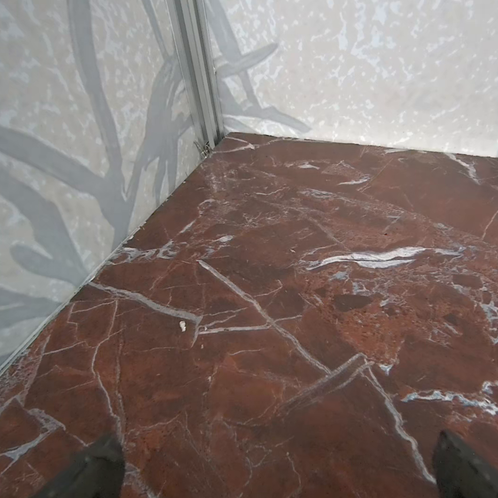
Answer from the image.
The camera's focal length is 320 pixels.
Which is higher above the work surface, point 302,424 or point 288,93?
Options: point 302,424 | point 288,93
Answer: point 288,93
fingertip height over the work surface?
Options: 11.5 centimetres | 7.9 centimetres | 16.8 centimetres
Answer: 7.9 centimetres
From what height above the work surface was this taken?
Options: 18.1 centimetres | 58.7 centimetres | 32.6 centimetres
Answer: 18.1 centimetres
